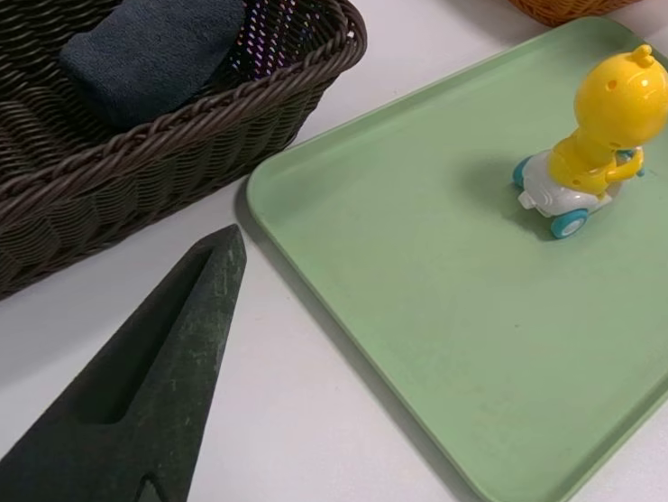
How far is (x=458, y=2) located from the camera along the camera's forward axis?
0.524 metres

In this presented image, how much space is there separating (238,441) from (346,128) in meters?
0.218

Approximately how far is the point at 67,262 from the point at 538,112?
34.3 centimetres

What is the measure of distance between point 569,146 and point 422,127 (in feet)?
0.375

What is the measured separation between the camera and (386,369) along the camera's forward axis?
1.050 feet

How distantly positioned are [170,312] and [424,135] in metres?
0.348

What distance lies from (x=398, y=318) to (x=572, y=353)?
106 mm

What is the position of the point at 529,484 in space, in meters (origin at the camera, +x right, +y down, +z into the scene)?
(0.101, 0.120, 0.286)

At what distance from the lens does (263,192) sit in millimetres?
385

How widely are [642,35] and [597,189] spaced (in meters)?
0.261

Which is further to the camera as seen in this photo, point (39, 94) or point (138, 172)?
point (39, 94)

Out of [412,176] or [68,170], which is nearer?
[68,170]

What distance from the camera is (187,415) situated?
0.094m

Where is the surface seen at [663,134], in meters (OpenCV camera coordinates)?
(0.265, -0.094, 0.436)

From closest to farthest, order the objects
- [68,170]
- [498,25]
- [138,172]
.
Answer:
[68,170] → [138,172] → [498,25]

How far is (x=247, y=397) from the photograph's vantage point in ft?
1.026

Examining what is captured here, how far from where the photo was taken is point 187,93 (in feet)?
1.262

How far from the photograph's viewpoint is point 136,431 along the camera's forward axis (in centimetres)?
7.7

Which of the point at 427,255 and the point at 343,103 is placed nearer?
the point at 427,255

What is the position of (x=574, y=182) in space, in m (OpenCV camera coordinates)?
(0.151, -0.043, 0.348)

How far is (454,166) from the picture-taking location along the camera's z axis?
406mm

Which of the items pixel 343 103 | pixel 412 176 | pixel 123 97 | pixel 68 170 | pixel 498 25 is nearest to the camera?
pixel 68 170

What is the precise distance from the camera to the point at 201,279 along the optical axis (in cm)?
10.6
